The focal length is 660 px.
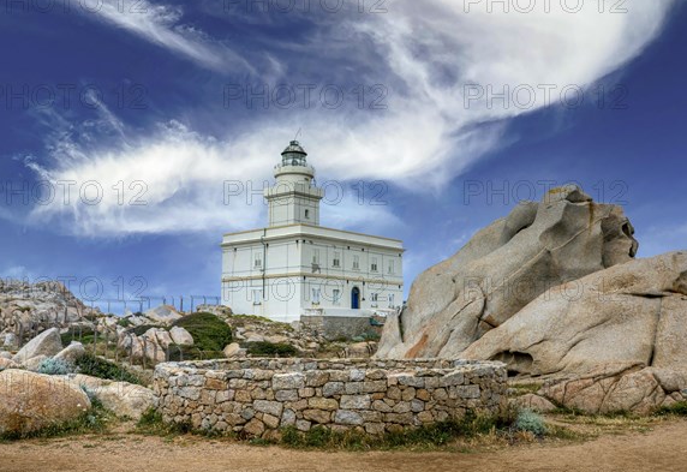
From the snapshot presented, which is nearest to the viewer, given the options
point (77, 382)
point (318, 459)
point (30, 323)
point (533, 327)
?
point (318, 459)

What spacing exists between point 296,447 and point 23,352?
1656cm

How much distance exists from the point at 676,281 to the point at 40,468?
1866 centimetres

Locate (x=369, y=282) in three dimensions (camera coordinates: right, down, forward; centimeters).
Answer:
(260, 473, 6666)

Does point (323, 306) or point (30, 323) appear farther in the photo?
point (323, 306)

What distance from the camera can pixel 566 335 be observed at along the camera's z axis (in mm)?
20383

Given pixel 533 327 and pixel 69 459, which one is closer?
pixel 69 459

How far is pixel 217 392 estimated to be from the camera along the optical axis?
13.3 meters

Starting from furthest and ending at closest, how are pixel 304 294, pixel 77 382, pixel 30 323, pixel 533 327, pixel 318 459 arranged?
pixel 304 294
pixel 30 323
pixel 533 327
pixel 77 382
pixel 318 459

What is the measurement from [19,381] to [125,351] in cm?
1555

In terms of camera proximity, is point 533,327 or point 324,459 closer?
point 324,459

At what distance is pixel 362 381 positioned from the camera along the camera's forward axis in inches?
496

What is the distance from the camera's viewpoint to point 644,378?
16779 millimetres

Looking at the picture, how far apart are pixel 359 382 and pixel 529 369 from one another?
9.70 m

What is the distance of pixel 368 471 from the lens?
412 inches

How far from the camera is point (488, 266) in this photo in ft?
86.2

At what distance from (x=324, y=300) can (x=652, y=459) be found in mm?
50554

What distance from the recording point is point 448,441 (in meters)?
12.4

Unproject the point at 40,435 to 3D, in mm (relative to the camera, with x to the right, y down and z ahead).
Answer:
(-6150, 4044, 13394)

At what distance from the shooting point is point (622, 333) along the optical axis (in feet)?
64.3

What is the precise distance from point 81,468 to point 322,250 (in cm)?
5151

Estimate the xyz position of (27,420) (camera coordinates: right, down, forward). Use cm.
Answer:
(-647, 378, 1350)

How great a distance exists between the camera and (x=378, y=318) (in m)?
61.0
